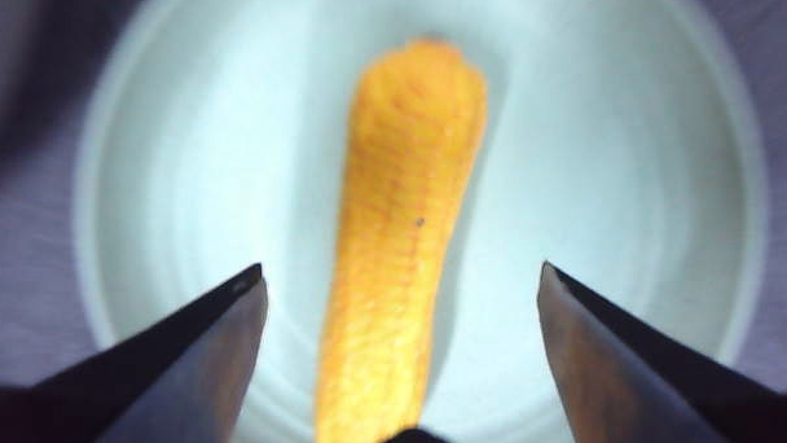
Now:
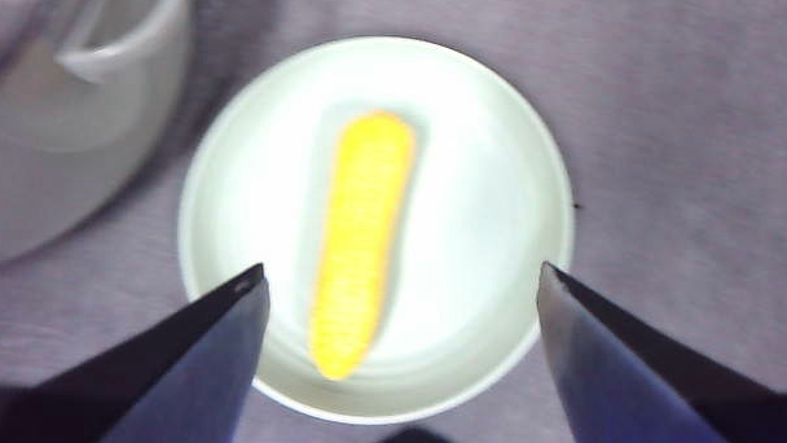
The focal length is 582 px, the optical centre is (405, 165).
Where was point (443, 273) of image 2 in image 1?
[523, 311]
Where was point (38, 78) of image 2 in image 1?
out of view
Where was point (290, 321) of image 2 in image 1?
[278, 381]
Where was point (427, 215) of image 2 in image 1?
[503, 217]
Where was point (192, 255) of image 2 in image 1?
[103, 296]
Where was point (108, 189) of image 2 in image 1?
out of view
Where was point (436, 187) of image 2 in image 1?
[521, 169]
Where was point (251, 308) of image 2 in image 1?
on the gripper
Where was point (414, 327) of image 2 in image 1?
[474, 391]
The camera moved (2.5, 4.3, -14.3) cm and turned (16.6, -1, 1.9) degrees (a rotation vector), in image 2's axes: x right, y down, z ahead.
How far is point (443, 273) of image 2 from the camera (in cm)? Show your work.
Same point in image 1: (523, 311)
Lens distortion: small
Corrected for the turn = (523, 311) rotated by (-16.6, 1, -1.9) degrees = (558, 506)
Disparity in y = 506 - 273 = 233 px
Pixels from centre = 506 - 165 = 341 px
Depth = (focal length × move down - pixels from centre × move ahead) / disparity = (582 × 4.3 - 341 × (-14.3)) / 233 = (2502.6 - (-4876.3)) / 233 = 7378.9 / 233 = 31.7 cm
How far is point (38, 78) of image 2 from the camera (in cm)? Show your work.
Same point in image 1: out of view, so can't triangulate
Estimated depth ≈ 21.1 cm
